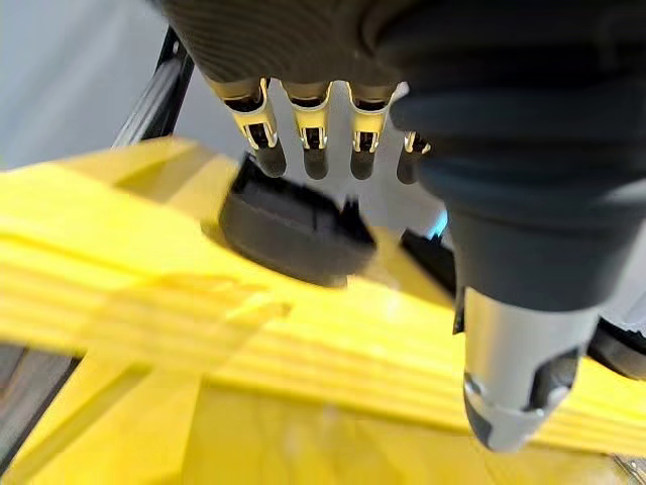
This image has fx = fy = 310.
Need the closer of the spot at pixel x=314, y=141 and the spot at pixel x=73, y=279 to the camera. -> The spot at pixel x=73, y=279.
Camera-to-spot at pixel x=621, y=55 range? -> 4.1 cm.
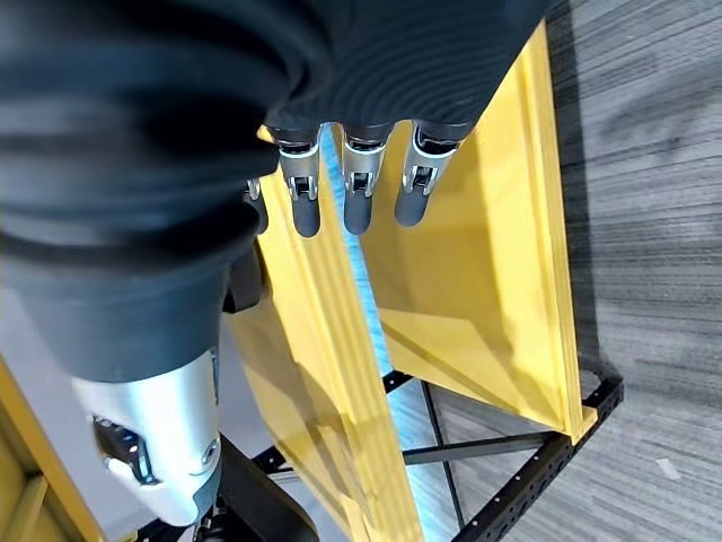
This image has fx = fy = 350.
Need the closer of the spot at pixel x=166, y=440 and the spot at pixel x=537, y=138 to the camera. -> The spot at pixel x=166, y=440.
Camera-to-spot at pixel x=396, y=346 range? -> 88.4 cm.
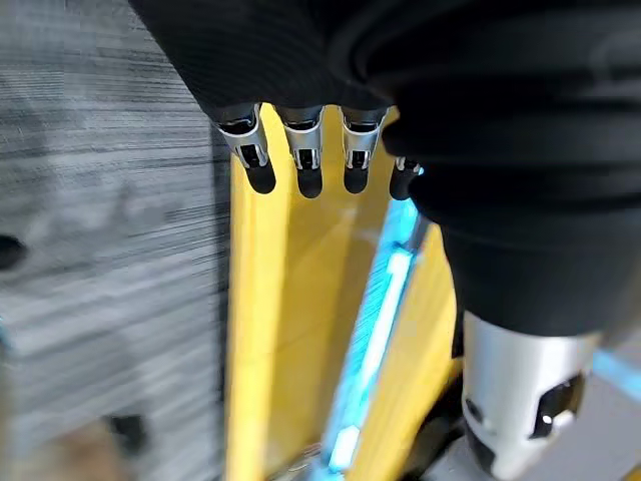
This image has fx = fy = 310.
Need the closer of the spot at pixel x=86, y=94 and the spot at pixel x=23, y=271 to the camera. -> The spot at pixel x=86, y=94.
Camera-to-spot at pixel x=173, y=190 range? -> 58.8 cm.
